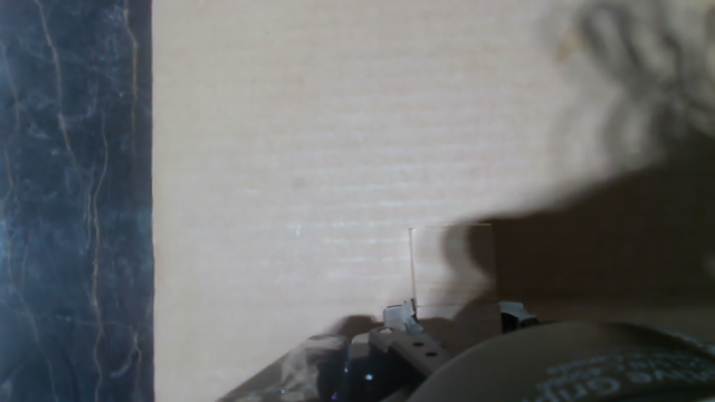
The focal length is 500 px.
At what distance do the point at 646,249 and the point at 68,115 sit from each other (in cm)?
26.7

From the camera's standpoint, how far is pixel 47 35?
0.796 ft

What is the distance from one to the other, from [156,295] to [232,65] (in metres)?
0.109

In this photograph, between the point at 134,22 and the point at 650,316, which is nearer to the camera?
the point at 650,316

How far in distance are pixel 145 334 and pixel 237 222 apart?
0.216 ft

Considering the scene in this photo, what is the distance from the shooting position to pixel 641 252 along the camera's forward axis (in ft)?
0.707

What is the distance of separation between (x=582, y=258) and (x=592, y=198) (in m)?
0.026

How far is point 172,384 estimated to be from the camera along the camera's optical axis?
0.732ft

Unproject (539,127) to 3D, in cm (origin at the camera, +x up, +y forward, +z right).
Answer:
(3.3, 22.2, 7.6)

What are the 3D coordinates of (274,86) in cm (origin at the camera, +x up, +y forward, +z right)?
(5.4, 23.0, -4.1)

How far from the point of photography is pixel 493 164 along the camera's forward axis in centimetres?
22.2

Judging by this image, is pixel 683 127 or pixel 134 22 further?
pixel 134 22

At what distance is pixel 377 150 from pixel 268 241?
0.207ft

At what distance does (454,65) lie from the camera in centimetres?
22.6

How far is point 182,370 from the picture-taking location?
223 mm

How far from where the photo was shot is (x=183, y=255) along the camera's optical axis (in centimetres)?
22.7

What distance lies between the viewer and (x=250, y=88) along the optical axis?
231 mm

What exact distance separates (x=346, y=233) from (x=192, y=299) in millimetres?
74

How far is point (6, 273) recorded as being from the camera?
23.3 cm

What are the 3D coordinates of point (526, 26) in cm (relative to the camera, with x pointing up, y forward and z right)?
(7.9, 22.5, 7.2)
